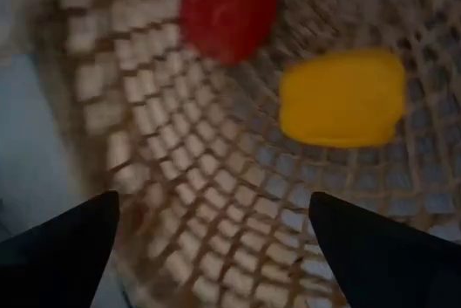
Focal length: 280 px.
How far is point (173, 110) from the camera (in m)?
0.272
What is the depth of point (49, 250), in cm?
6.3
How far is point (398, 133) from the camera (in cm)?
23.3
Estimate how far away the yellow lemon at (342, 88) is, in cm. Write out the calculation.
Physical span ≈ 6.7 cm
Edge pixels: (342, 52), (342, 147)
Apparent span = 147 − 52 = 95 px
Depth = focal length × physical span / apparent span = 280 × 6.7 / 95 = 19.7 cm
